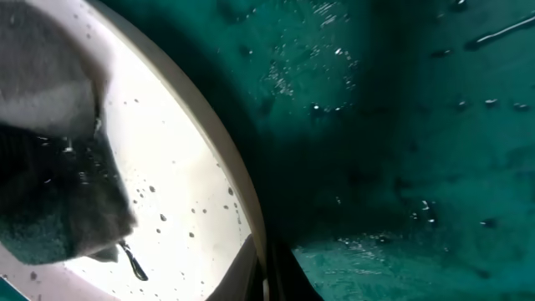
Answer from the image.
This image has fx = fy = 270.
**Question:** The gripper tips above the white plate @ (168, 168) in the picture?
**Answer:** no

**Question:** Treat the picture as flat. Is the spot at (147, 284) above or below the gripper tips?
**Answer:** below

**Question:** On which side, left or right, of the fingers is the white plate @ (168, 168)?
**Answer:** left

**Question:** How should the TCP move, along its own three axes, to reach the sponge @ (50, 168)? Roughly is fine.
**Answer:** left by 0.08 metres, then up by 0.02 metres, then forward by 0.02 metres

